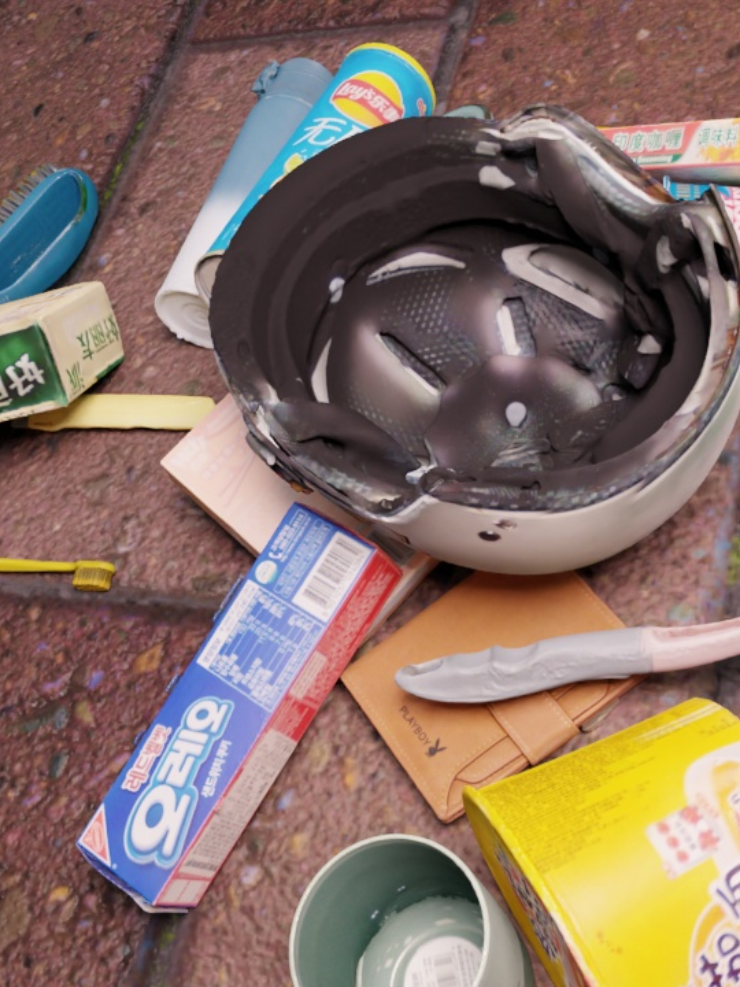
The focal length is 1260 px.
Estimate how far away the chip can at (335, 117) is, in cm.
80.8
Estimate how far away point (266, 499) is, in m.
0.69
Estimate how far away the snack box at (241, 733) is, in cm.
63.6
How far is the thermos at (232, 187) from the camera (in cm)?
86.4
